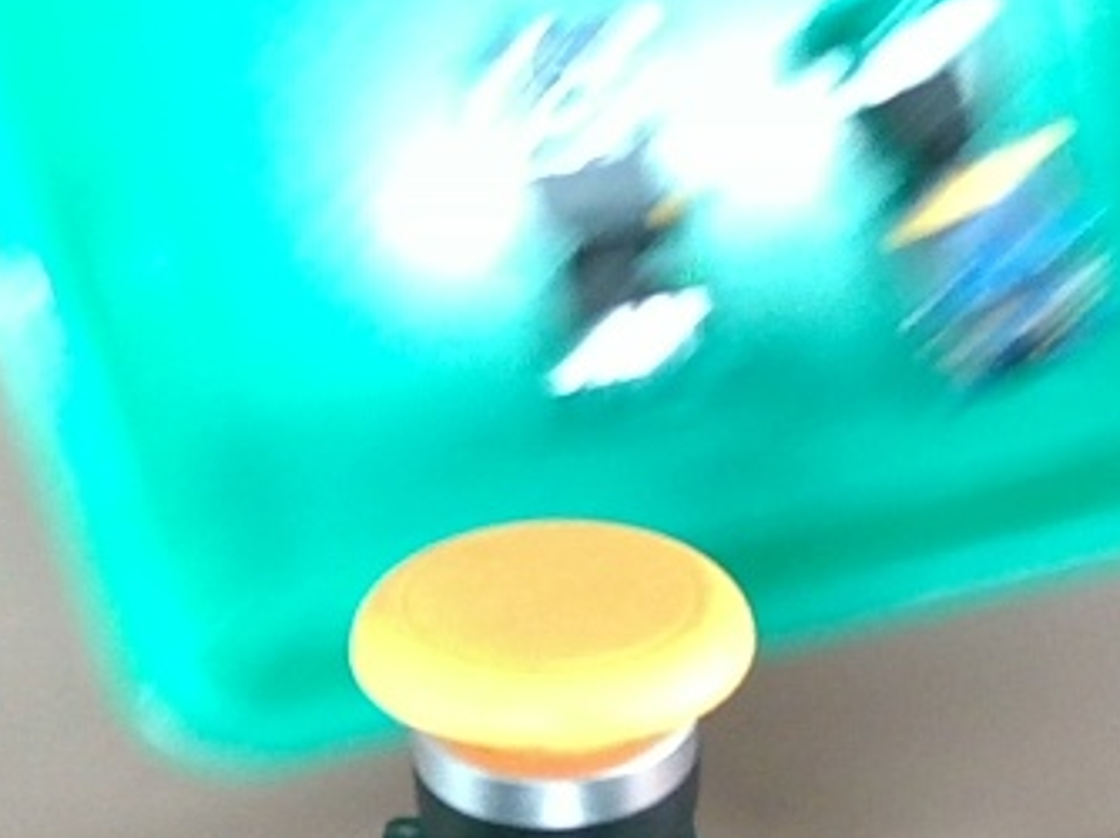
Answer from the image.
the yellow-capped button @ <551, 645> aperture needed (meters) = 0.041
